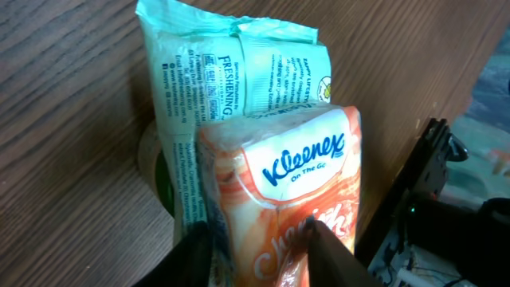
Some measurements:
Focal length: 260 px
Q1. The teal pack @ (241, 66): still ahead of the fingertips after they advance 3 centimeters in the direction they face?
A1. no

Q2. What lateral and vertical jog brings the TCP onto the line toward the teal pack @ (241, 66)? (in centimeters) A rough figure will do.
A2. Getting the TCP in line with the teal pack @ (241, 66) takes 0 centimeters to the left and 6 centimeters up.

